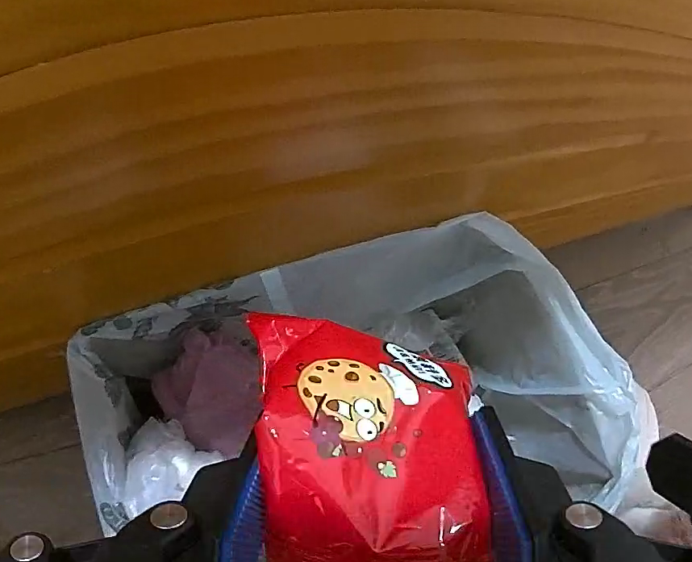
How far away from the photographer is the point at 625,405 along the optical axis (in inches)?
9.44

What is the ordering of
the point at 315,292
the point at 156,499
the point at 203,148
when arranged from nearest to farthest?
the point at 203,148 < the point at 156,499 < the point at 315,292

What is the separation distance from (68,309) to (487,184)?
0.206 meters

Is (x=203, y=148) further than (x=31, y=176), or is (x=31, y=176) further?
(x=203, y=148)

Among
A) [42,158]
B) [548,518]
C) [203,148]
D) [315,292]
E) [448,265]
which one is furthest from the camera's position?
[448,265]

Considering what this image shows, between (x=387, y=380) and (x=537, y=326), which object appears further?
(x=537, y=326)

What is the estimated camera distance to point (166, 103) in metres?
0.116

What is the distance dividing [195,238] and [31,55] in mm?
108

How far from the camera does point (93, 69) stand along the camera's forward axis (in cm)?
9.5

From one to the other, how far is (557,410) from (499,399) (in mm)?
47

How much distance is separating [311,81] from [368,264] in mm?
140

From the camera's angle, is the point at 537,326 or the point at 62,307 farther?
the point at 537,326

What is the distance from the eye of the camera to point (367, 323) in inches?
12.44

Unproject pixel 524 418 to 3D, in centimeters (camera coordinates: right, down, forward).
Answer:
(11.6, 8.9, 30.1)

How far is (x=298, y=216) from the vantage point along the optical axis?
20.1cm

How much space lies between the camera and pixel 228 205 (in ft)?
0.571

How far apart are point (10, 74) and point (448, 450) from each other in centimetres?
12.9

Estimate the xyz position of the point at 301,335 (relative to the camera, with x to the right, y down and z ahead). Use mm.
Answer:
(-12, 14, 130)

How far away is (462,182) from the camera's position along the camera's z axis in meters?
0.226

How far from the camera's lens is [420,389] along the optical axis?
116 mm

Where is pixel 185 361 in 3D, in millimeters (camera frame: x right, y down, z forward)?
(-86, 42, 252)

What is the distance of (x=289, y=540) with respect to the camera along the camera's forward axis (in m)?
0.090

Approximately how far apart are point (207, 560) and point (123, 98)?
10.3cm
